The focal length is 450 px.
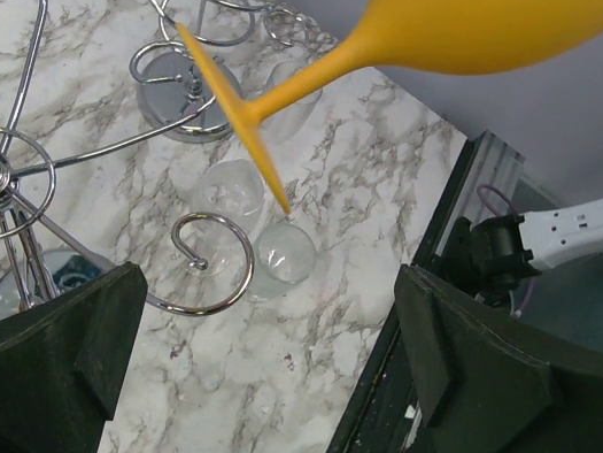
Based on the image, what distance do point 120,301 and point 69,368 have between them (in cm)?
3.1

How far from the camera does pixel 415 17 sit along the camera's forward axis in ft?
0.492

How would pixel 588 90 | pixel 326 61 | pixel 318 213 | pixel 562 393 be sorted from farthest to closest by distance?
pixel 588 90, pixel 318 213, pixel 326 61, pixel 562 393

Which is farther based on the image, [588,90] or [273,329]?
[588,90]

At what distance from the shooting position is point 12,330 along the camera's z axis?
0.288 feet

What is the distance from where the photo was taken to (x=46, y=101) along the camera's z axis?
556 mm

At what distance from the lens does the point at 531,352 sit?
0.079 meters

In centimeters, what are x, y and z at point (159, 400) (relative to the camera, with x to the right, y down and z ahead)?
(-15.3, 18.7, 48.0)

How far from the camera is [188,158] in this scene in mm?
600

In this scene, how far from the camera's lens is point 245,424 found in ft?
1.650

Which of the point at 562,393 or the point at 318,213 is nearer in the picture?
the point at 562,393

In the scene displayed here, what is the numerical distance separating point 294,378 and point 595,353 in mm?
493

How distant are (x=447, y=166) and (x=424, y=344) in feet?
2.273

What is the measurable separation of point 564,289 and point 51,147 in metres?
0.793

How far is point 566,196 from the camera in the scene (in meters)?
0.832

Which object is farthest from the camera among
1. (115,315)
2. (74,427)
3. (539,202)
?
(539,202)

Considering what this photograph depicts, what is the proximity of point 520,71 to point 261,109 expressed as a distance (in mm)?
699

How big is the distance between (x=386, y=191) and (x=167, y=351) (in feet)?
1.301

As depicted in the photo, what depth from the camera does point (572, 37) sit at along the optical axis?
14.9 cm

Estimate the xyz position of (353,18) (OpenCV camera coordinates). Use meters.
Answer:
(0.090, -0.361, 0.778)

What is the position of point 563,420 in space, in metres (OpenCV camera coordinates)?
(0.037, 0.027, 0.064)

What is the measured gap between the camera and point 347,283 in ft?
2.023

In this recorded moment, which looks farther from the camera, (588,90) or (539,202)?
(539,202)
